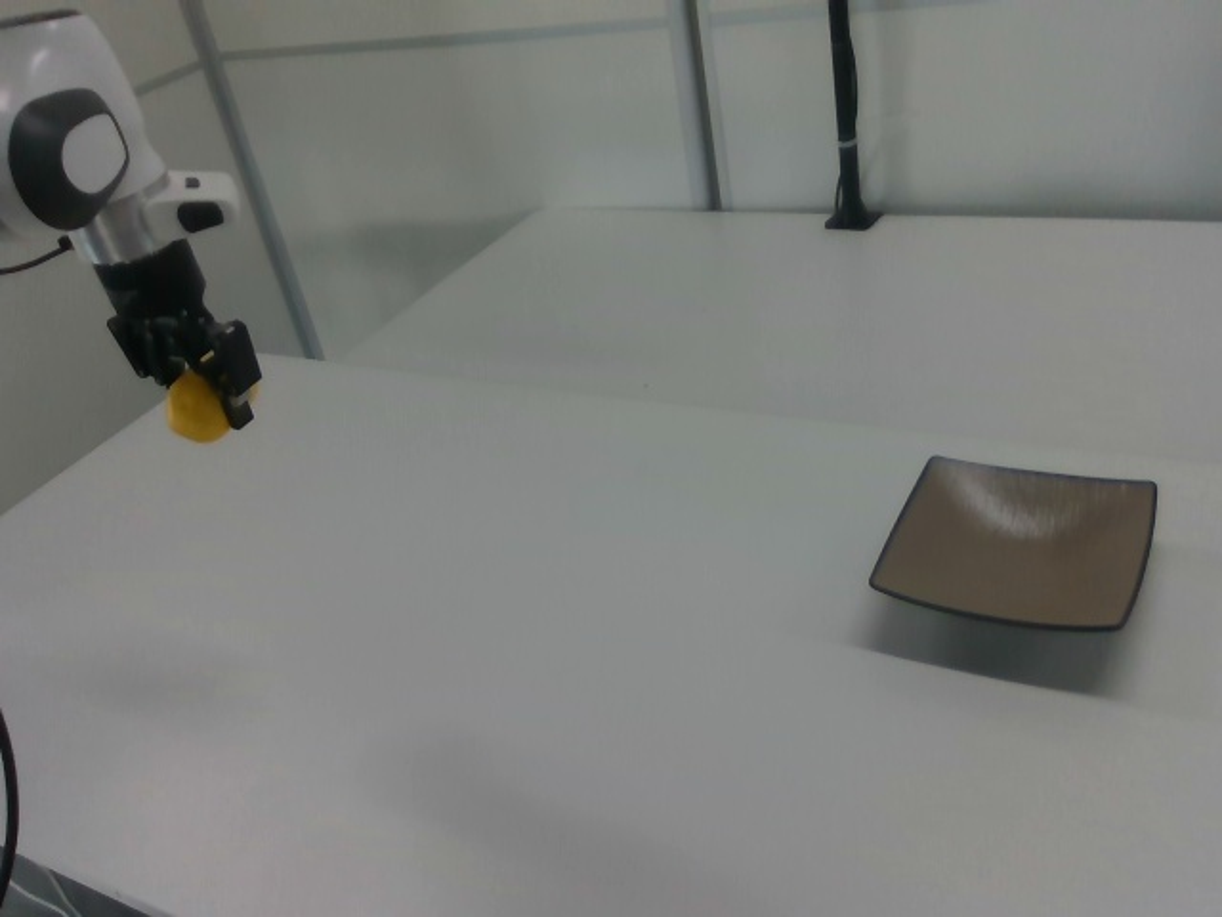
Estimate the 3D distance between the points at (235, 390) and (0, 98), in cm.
28.7
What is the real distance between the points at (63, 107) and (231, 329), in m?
0.220
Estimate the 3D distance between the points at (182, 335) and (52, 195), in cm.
20.3
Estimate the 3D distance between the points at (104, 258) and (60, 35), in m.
0.165
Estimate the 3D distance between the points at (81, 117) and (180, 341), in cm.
21.9
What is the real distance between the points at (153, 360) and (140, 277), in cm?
10.3
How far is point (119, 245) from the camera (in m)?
0.886
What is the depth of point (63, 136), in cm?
76.8
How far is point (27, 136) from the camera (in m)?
0.756
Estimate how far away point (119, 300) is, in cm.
92.5
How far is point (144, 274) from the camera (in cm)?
90.9
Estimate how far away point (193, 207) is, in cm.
89.8
